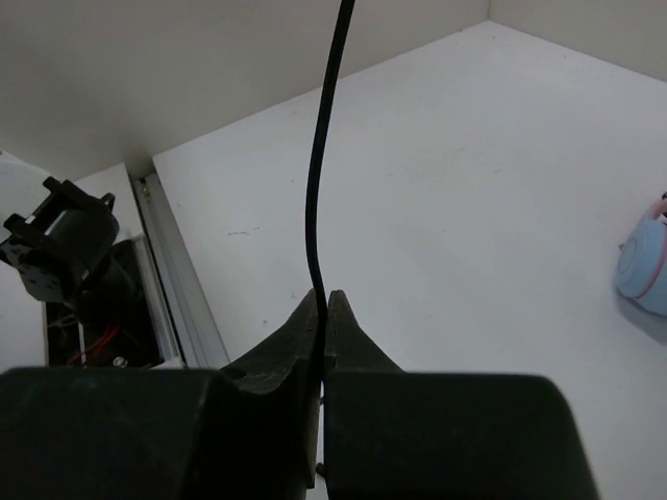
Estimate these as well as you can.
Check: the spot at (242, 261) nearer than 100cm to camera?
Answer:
Yes.
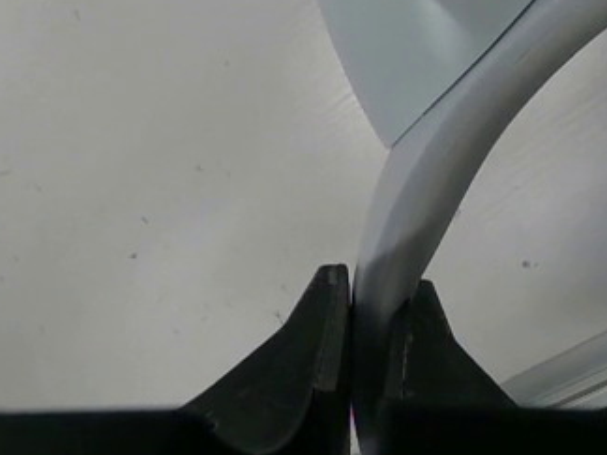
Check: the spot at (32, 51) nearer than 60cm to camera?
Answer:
Yes.
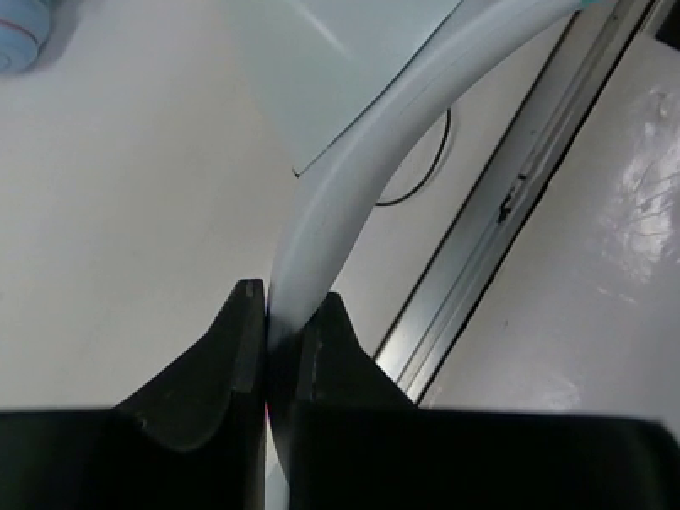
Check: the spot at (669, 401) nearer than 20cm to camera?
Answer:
No.
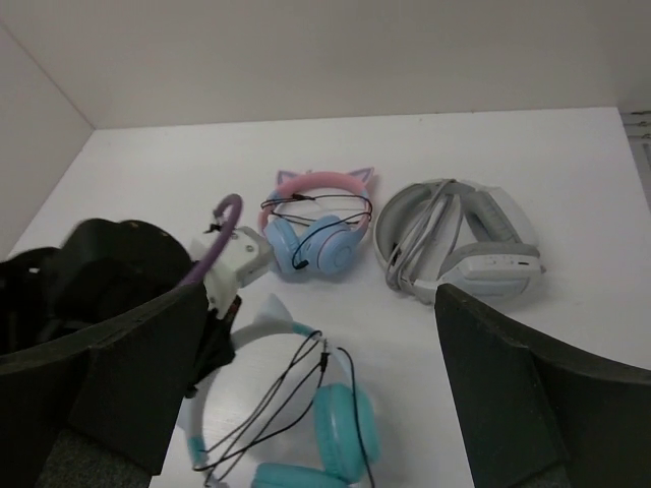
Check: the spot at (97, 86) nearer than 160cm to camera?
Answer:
Yes.
